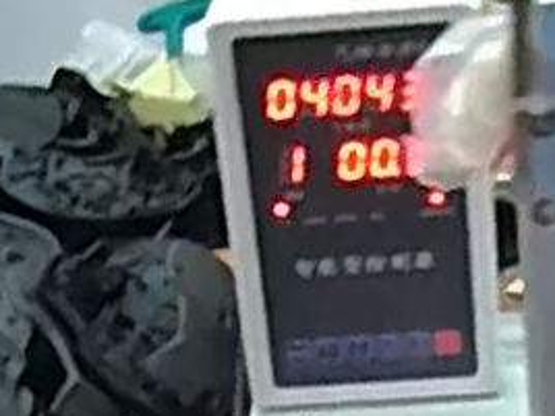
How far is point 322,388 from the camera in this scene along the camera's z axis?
0.634 m

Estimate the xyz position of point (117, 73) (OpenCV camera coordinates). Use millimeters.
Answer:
(-115, -96, 1054)

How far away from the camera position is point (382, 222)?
60.6 centimetres

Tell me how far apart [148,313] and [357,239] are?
16.1 cm

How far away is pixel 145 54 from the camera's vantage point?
3.554ft

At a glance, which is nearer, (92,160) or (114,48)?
(92,160)

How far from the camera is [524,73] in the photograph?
414 millimetres

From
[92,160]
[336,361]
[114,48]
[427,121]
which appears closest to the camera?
[427,121]

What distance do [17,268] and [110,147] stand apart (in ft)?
0.618

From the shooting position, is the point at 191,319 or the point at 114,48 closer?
the point at 191,319

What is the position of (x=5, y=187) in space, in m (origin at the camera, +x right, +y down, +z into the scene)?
(-0.150, -0.011, 0.816)

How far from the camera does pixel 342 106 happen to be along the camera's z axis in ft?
1.935

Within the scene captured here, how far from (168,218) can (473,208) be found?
26.9 centimetres

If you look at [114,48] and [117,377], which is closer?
[117,377]

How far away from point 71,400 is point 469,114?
0.270 m

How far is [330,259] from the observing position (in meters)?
0.612

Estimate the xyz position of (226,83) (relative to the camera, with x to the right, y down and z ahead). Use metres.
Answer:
(-0.020, -0.050, 0.586)

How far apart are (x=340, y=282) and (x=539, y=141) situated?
192 mm

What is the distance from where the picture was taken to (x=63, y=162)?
0.858m

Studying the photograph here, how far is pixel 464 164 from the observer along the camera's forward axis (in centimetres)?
43.0

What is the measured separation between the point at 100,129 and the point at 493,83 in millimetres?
571

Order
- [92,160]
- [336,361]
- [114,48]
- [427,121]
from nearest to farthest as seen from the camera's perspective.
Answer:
[427,121] < [336,361] < [92,160] < [114,48]

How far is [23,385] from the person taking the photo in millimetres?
652
